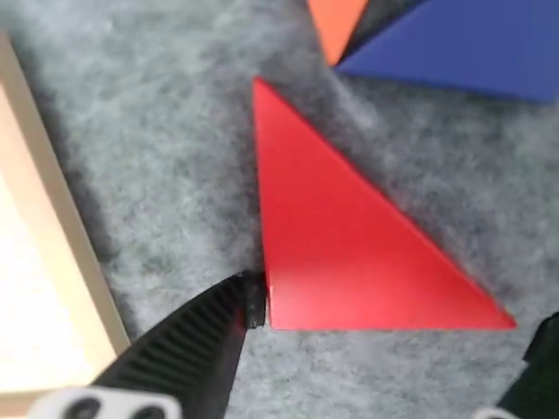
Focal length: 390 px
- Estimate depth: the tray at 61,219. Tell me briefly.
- 103 mm, roughly.
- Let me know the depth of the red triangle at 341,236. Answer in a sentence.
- It's about 104 mm away.
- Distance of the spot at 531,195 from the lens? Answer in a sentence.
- It's 103 mm away.
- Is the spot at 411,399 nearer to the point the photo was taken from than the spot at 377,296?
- Nope.
